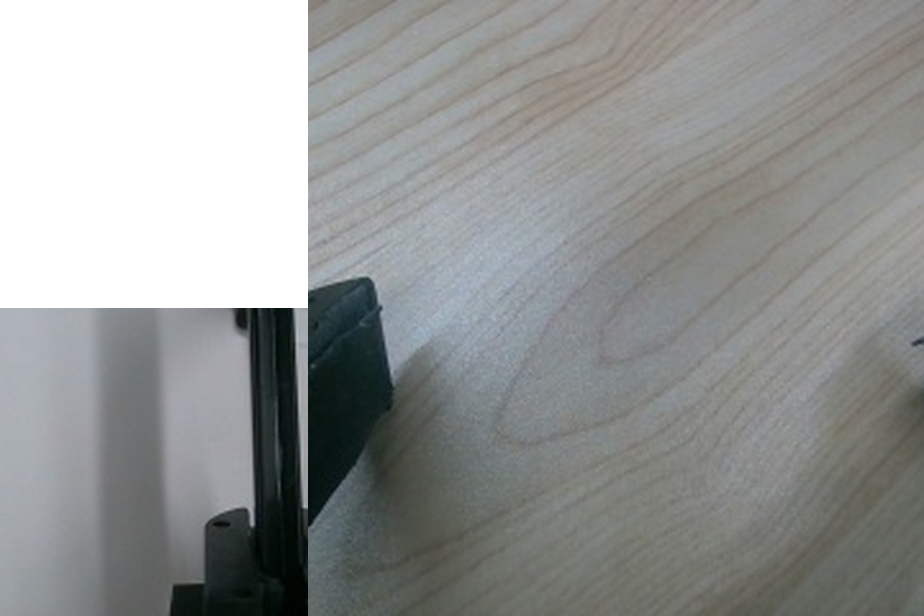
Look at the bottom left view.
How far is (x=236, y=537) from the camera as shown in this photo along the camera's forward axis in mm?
100

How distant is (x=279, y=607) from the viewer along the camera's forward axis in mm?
84

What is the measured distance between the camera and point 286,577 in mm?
87

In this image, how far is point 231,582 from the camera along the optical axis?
0.081 metres

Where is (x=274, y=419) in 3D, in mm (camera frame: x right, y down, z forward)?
(21, -7, 92)

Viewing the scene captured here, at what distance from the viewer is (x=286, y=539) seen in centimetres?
8.8

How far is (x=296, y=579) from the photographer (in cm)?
8.6

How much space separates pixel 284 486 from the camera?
0.090 metres

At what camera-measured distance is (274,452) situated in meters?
0.091

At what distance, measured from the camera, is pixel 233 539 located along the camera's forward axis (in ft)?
0.325
